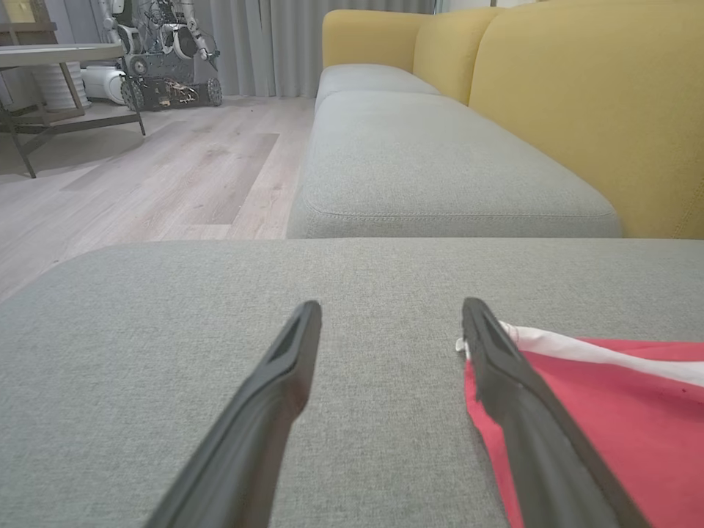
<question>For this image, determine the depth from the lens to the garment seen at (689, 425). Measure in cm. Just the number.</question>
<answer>16.2</answer>
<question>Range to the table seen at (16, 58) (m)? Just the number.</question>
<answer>1.434</answer>
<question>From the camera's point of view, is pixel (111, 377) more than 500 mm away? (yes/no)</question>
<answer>No.</answer>
